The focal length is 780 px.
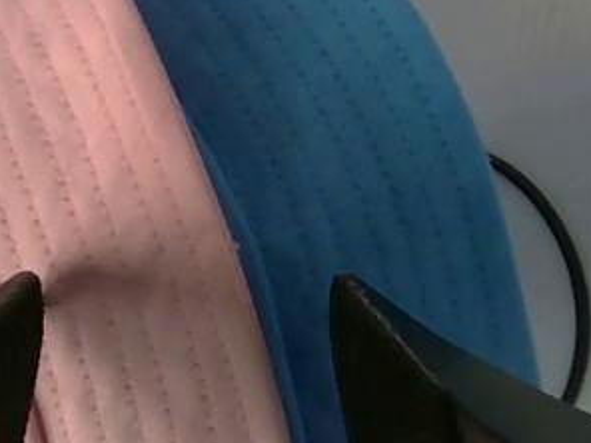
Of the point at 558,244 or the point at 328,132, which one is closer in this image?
the point at 328,132

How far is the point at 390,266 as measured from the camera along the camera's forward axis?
0.525 ft

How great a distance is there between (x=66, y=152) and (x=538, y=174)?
0.689ft

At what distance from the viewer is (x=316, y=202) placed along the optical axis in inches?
6.25

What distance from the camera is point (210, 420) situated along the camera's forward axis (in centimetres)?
14.7

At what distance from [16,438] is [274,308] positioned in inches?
2.19

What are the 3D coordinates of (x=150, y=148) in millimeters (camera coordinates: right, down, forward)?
(-27, -14, 144)

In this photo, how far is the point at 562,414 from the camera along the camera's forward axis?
0.087 meters

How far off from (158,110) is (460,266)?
0.219 feet

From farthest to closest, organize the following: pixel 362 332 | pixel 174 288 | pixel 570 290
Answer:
pixel 570 290 → pixel 174 288 → pixel 362 332

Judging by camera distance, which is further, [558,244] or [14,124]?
[558,244]

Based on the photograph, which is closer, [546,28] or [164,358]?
[164,358]

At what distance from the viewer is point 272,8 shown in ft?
0.531

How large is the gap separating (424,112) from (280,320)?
0.050 meters

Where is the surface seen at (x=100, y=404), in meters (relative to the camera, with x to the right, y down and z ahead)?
(-0.037, 0.035, 0.146)

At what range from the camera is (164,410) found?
14.7 centimetres

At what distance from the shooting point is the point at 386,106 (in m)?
0.160

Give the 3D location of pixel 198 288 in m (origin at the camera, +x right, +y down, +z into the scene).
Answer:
(-0.018, 0.012, 0.146)

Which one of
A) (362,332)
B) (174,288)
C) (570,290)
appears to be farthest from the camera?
(570,290)

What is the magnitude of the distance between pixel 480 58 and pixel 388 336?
24.2 centimetres

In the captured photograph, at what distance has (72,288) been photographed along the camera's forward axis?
146mm

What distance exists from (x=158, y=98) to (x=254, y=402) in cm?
5.9

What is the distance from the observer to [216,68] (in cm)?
16.2
